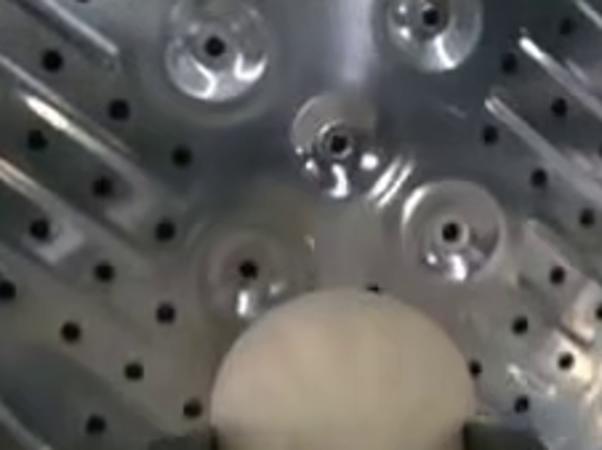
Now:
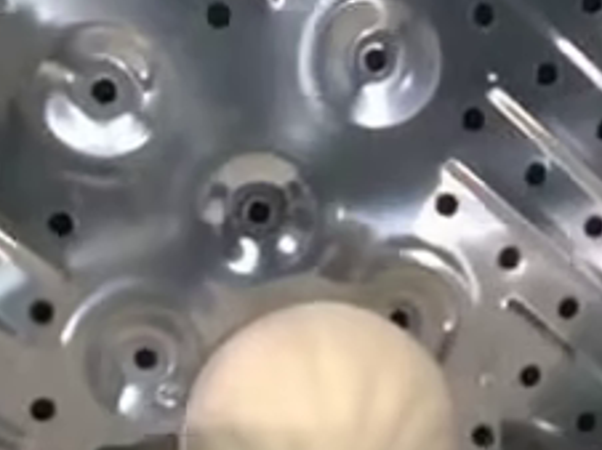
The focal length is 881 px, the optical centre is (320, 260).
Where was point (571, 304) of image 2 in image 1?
[589, 215]
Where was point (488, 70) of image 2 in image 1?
[519, 24]
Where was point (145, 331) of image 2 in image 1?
[249, 244]
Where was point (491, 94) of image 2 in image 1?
[522, 43]
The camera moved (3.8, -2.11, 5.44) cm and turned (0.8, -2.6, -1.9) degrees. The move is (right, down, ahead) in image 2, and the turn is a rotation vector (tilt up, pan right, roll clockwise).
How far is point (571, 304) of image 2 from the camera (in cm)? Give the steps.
In image 1: (589, 215)
Lens distortion: small
Corrected for the turn = (589, 215) rotated by (-0.8, 2.6, 1.9) degrees = (634, 236)
Parallax in y = 236 - 304 = -68 px
Pixels from centre = 236 - 260 = -24 px
Depth = (focal length * move down - pixels from centre * move ahead) / parallax = (881 * (-2.11) - (-24) * 5.44) / (-68) = (-1858.91 - (-130.56)) / (-68) = -1728.35 / (-68) = 25.4 cm
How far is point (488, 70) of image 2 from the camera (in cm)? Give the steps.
In image 1: (519, 24)
Lens distortion: small
Corrected for the turn = (519, 24) rotated by (-0.8, 2.6, 1.9) degrees = (568, 42)
Parallax in x = 568 - 488 = 80 px
Pixels from centre = 568 - 320 = 248 px
Depth = (focal length * move right - pixels from centre * move ahead) / parallax = (881 * 3.8 - 248 * 5.44) / 80 = (3347.8 - 1349.12) / 80 = 1998.68 / 80 = 25.0 cm
